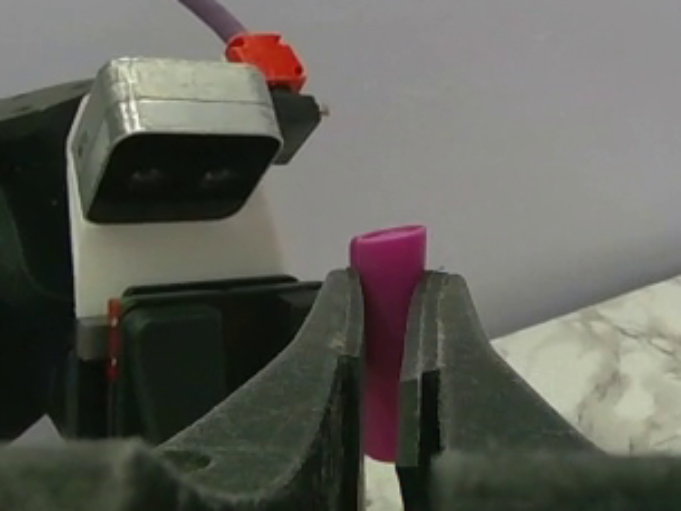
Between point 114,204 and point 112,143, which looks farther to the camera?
point 114,204

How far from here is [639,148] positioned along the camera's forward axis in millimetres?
802

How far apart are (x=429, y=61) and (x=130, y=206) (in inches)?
21.74

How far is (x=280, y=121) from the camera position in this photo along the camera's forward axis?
22.7 centimetres

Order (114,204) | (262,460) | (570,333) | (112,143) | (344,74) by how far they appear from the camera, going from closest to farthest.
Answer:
(262,460), (112,143), (114,204), (344,74), (570,333)

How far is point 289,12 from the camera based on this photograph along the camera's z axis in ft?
2.307

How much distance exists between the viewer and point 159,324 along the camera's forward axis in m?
0.214

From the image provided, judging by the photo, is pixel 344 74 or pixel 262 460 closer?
pixel 262 460

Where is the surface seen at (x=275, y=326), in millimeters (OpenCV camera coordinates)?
(-16, 18, 237)

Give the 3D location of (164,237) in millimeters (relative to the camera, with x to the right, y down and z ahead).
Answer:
(-45, -5, 235)

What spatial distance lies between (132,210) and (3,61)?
51.1cm

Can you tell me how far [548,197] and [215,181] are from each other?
0.619m

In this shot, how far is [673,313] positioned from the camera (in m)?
0.760

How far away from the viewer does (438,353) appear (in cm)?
10.3

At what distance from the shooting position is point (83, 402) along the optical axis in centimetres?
23.3

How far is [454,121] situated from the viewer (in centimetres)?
75.9

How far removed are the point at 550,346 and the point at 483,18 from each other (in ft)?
0.955

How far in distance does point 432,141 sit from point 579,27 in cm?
16.7

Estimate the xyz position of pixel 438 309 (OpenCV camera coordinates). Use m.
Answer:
(0.013, 0.007, 0.120)

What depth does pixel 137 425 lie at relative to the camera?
0.215 meters

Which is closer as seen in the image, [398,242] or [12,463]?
[12,463]

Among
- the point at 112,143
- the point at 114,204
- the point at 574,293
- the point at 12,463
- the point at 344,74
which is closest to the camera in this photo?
the point at 12,463

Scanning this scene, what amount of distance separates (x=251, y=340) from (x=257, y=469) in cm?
16.5
